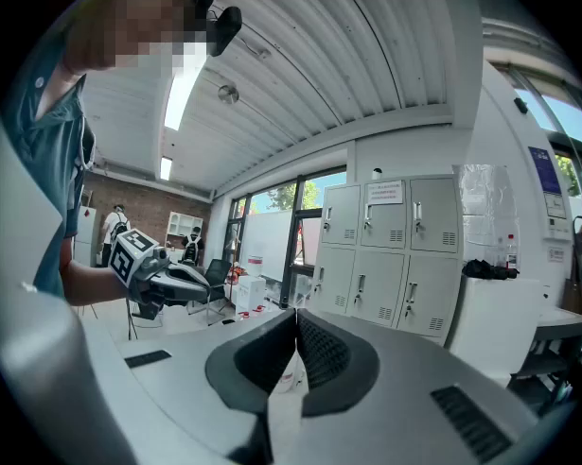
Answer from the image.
| sensor-to-point at (x=226, y=208) distance | 4.16 meters |
| sensor-to-point at (x=348, y=334) distance | 0.06 meters |
| sensor-to-point at (x=241, y=128) distance | 1.86 meters |
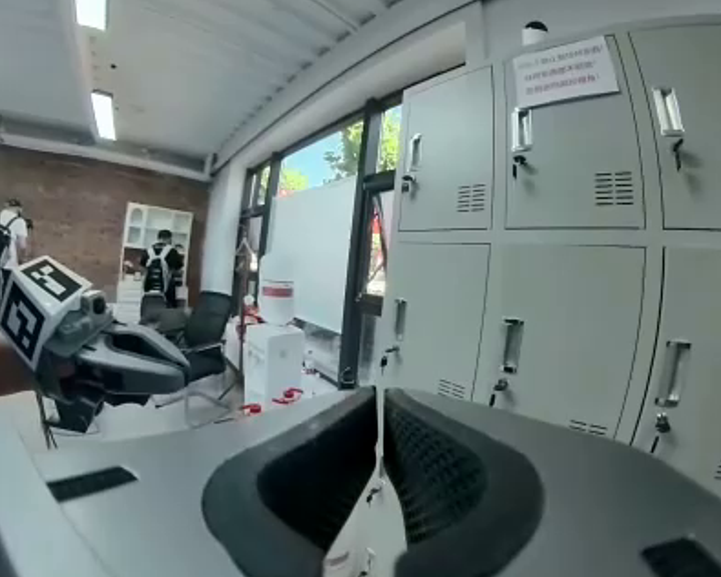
| sensor-to-point at (x=572, y=114) distance | 0.40 meters |
| sensor-to-point at (x=205, y=108) distance | 2.64 meters |
| sensor-to-point at (x=143, y=150) distance | 3.45 meters |
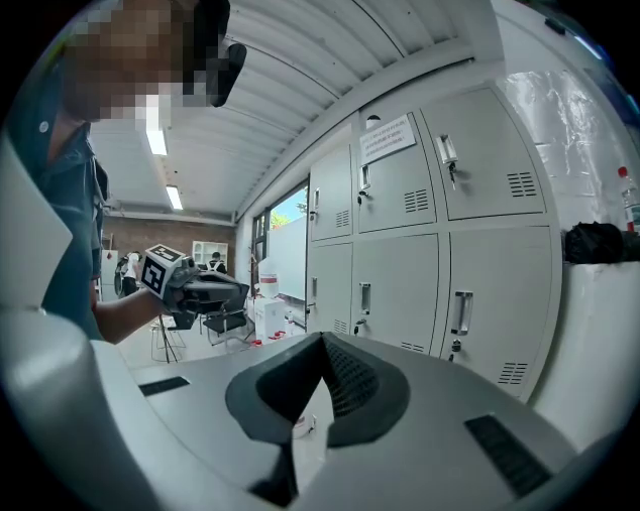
| sensor-to-point at (x=235, y=245) distance | 4.47 meters |
| sensor-to-point at (x=292, y=244) distance | 2.57 meters |
| sensor-to-point at (x=260, y=207) distance | 3.46 meters |
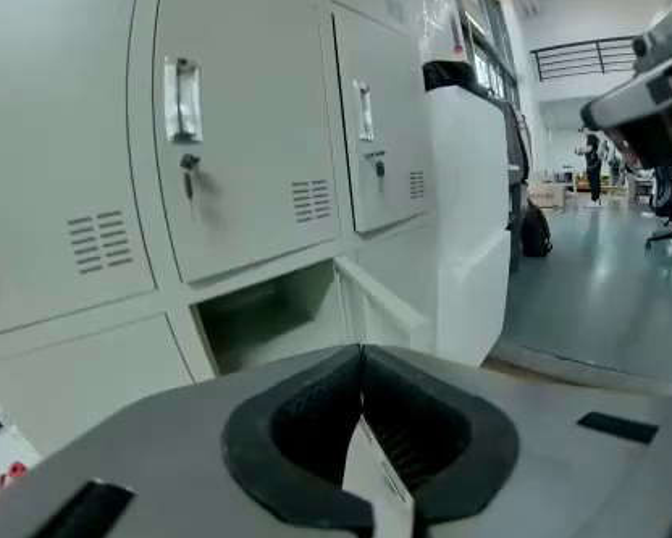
| sensor-to-point at (x=488, y=16) distance | 2.34 meters |
| sensor-to-point at (x=385, y=23) distance | 0.38 meters |
| sensor-to-point at (x=193, y=31) distance | 0.21 meters |
